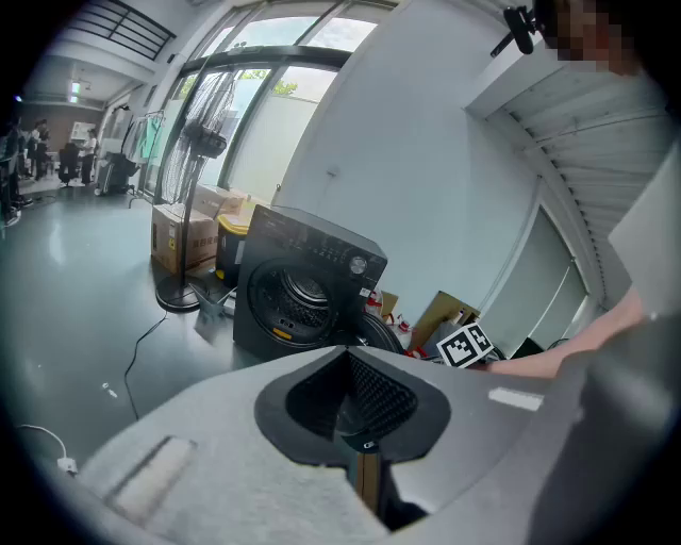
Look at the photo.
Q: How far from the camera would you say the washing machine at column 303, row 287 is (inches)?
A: ~35 in.
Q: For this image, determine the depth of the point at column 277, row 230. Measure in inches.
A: ~24 in.
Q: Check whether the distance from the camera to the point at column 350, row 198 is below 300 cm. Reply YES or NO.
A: YES.
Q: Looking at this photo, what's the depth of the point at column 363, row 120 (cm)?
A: ~104 cm.
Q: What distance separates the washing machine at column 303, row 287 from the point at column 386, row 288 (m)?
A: ~0.82 m.
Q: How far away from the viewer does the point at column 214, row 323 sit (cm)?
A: ~91 cm.
